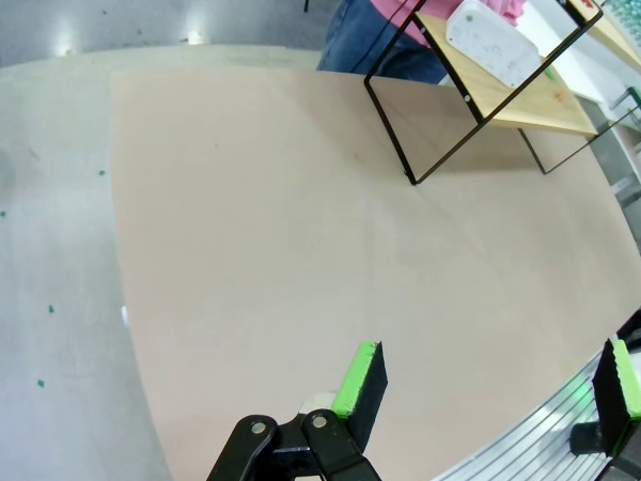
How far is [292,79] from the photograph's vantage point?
56.8cm

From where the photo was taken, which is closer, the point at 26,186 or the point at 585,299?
the point at 585,299

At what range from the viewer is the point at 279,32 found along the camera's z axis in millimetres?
1804

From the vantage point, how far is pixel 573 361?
0.58 m

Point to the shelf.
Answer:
[518, 101]

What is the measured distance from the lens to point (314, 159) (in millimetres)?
520

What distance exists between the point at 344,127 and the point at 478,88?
228mm

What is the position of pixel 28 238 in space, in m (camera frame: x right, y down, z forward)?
(-0.855, -0.013, 0.903)

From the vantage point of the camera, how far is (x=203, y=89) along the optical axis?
1.569ft

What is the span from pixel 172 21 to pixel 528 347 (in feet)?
6.03

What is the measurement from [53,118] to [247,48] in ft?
3.08

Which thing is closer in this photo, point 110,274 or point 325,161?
point 325,161

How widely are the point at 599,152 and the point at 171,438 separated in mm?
1844

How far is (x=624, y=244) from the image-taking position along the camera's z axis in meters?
0.82

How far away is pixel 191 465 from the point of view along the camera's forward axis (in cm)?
28.3

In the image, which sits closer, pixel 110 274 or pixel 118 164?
pixel 118 164

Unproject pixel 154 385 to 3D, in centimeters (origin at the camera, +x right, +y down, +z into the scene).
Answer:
(-14.6, 12.5, 29.9)

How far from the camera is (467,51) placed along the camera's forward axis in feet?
1.34
